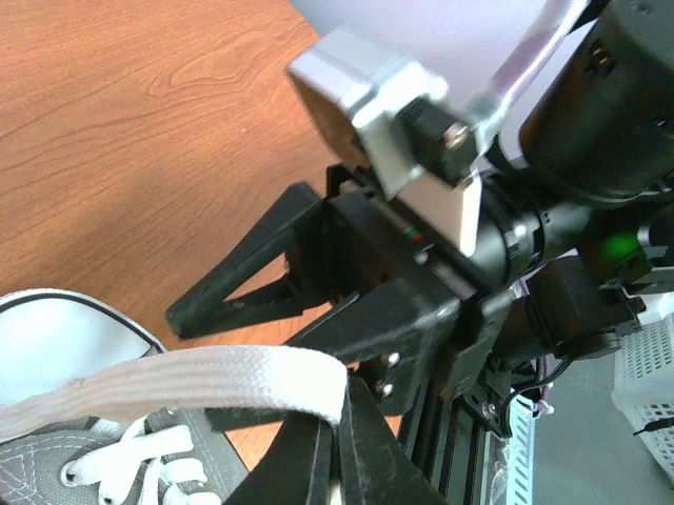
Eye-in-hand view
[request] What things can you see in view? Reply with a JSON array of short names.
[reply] ["grey shoe", "white shoelace", "wood-grain tabletop", "black robot arm with gripper", "white slotted basket"]
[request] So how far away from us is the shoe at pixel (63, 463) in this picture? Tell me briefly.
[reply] About 14.9 centimetres from the camera.
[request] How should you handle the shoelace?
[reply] Grip firmly, pull gently
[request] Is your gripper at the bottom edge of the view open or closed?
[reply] Closed
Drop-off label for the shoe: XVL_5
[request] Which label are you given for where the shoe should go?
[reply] XVL_5
